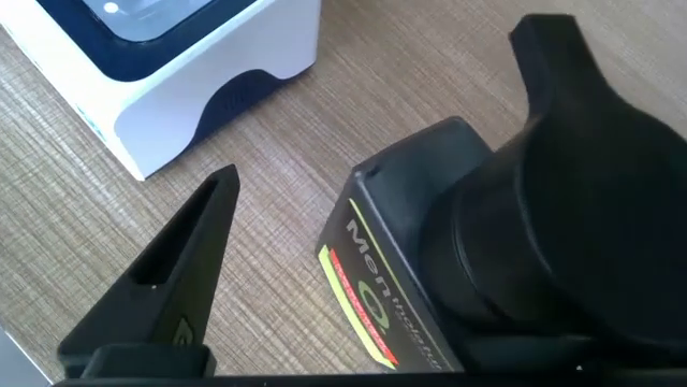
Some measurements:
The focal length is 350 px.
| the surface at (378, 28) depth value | 22 cm. |
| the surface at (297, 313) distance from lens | 16 cm. |
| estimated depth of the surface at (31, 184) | 16 cm. |
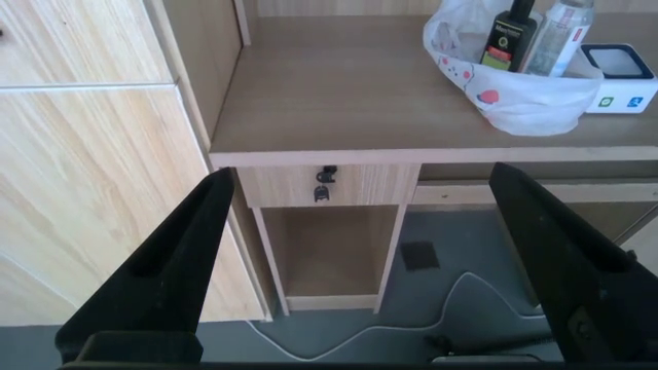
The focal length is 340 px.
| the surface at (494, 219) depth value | 127 cm. |
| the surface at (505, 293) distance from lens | 109 cm. |
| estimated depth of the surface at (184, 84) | 42 cm. |
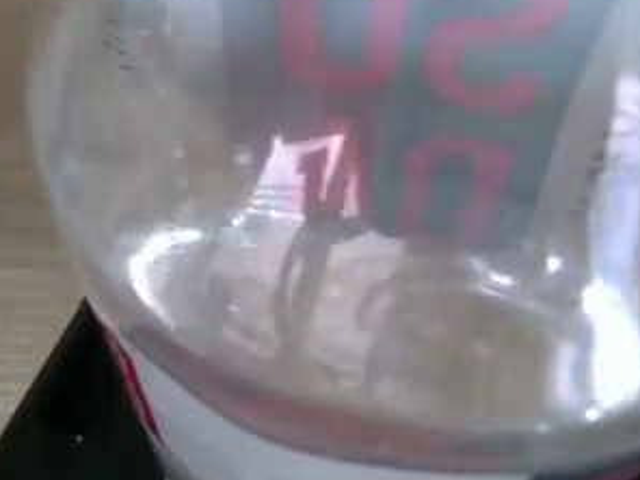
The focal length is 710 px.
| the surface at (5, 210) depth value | 28 cm. |
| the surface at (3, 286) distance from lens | 26 cm. |
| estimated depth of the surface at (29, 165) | 29 cm. |
